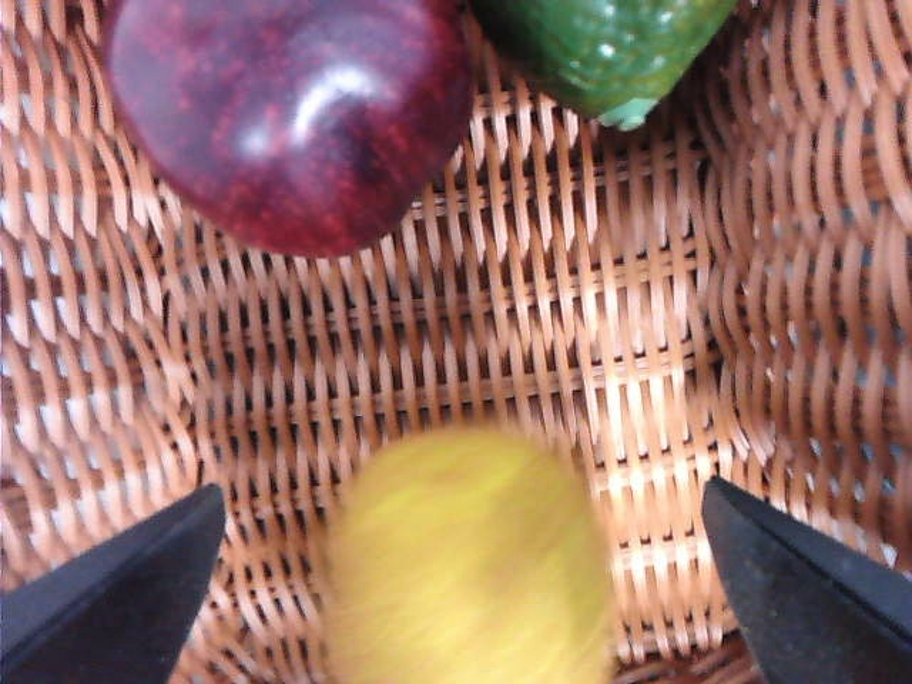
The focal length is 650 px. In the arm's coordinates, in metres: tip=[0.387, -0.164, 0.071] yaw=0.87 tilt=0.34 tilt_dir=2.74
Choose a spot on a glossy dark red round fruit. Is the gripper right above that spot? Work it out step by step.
Glossy dark red round fruit: at (287, 116)
Going straight down, the gripper lands at: (471, 498)
Error right in the picture ≈ -0.026 m
Error up in the picture ≈ 0.065 m
Picture right, in the arm's axes = (cos(yaw), sin(yaw)) = (cos(0.87), sin(0.87)) = (0.645, 0.764)
Picture up, in the arm's axes = (-sin(yaw), cos(yaw)) = (-0.764, 0.645)
Move = error right * picture right + error up * picture up = -0.026 * (0.645, 0.764) + 0.065 * (-0.764, 0.645) = (-0.066, 0.022) m
New position = tip + move = (0.387, -0.164) + (-0.066, 0.022) = (0.321, -0.142) m
Length of the move = sqrt((-0.066)^2 + 0.022^2) = 0.070 m
Lined up (within 0.02 m)? 0.070 >= 0.02, so no
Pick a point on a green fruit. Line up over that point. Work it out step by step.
Green fruit: at (607, 49)
Going straight down, the gripper lands at: (471, 498)
Error right in the picture ≈ 0.024 m
Error up in the picture ≈ 0.079 m
Picture right, in the arm's axes = (cos(yaw), sin(yaw)) = (cos(0.87), sin(0.87)) = (0.645, 0.764)
Picture up, in the arm's axes = (-sin(yaw), cos(yaw)) = (-0.764, 0.645)
Move = error right * picture right + error up * picture up = 0.024 * (0.645, 0.764) + 0.079 * (-0.764, 0.645) = (-0.045, 0.069) m
New position = tip + move = (0.387, -0.164) + (-0.045, 0.069) = (0.342, -0.095) m
Length of the move = sqrt((-0.045)^2 + 0.069^2) = 0.082 m
Lined up before moving (within 0.02 m)? 0.082 >= 0.02, so no
